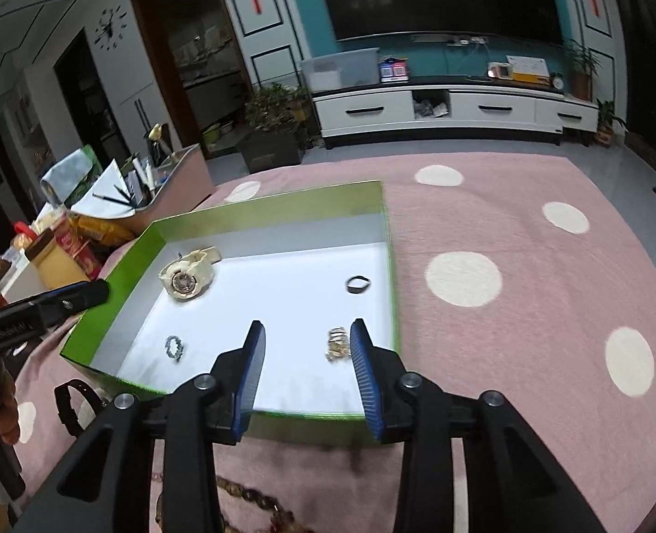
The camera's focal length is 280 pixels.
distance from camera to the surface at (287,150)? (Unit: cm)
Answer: Approximately 162.1 cm.
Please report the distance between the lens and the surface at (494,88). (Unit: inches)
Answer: Approximately 47.6 in.
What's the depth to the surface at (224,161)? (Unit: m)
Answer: Approximately 2.148 m.
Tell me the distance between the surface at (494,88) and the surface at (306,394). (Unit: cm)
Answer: Approximately 183.3 cm.
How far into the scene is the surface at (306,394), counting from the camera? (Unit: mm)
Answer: Approximately 187 mm.
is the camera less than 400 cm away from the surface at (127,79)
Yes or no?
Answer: Yes.
